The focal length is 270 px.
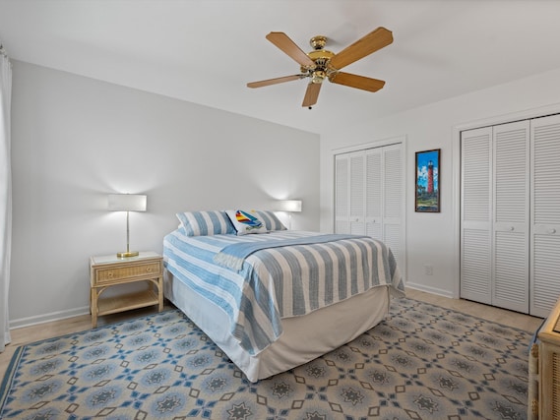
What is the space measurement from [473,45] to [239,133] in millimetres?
2891

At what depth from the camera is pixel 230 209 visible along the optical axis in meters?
4.03

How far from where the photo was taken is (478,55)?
2.51m

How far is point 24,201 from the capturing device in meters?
2.55

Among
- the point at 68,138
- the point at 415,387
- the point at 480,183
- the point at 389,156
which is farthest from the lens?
the point at 389,156

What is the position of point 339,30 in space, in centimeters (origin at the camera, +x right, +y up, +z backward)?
(46, 140, -212)

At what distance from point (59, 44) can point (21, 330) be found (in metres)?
2.63

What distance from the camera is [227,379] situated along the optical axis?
1.81 metres

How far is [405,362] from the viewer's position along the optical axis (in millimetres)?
2046

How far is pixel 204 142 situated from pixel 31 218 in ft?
6.83

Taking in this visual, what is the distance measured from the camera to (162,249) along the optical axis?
3370 millimetres

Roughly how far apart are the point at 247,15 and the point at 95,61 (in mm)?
1673

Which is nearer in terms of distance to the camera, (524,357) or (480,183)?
(524,357)

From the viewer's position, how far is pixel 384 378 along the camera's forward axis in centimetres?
186

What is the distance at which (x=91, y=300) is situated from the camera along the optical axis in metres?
2.62

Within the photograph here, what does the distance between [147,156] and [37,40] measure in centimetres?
135

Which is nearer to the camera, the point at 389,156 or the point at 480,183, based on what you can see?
the point at 480,183

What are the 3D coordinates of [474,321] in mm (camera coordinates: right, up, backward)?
(1981, -1134, -2805)

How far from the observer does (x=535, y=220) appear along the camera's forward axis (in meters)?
2.97

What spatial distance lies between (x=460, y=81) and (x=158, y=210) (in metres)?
3.80

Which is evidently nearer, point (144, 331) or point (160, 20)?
point (160, 20)

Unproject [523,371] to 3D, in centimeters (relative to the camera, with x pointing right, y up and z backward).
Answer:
(171, -114, -195)

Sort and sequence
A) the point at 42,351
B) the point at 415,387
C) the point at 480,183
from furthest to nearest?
the point at 480,183, the point at 42,351, the point at 415,387
